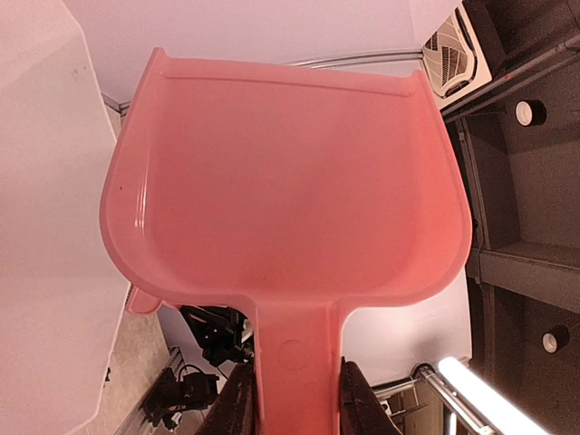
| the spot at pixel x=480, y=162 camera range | 2.7 m |
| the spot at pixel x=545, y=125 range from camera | 2.0 m |
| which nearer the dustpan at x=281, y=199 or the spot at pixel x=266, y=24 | the dustpan at x=281, y=199 |
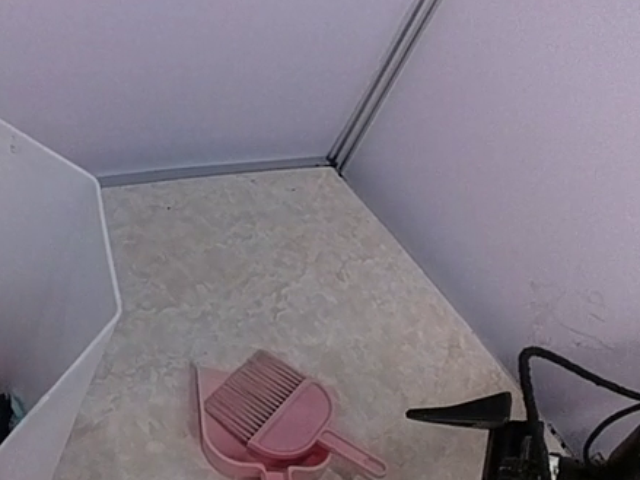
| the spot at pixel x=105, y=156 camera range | 0.7 m |
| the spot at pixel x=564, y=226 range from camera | 0.7 m |
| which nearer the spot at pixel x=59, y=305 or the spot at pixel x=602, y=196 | the spot at pixel x=59, y=305 |
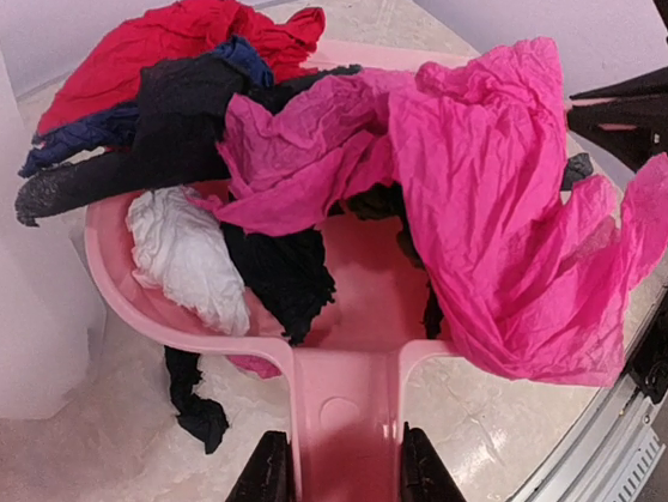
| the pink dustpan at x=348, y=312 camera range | 0.1 m |
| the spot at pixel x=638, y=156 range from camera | 0.2 m |
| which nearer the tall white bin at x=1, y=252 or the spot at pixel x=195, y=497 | the tall white bin at x=1, y=252 |
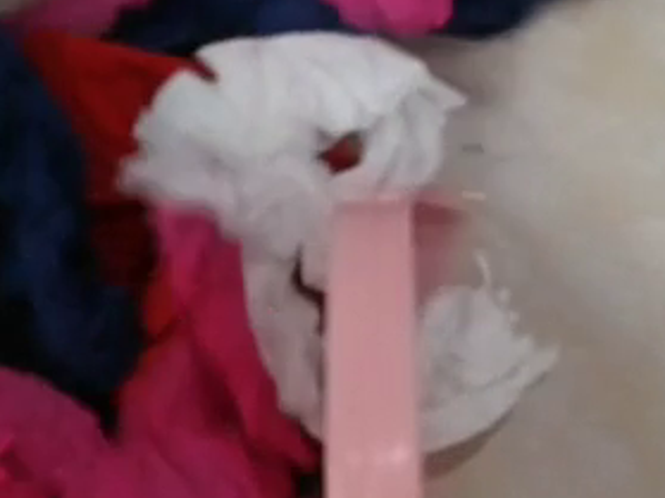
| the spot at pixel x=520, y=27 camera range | 0.3 m |
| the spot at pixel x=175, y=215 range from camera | 0.2 m |
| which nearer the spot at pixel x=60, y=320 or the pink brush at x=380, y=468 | the pink brush at x=380, y=468 |
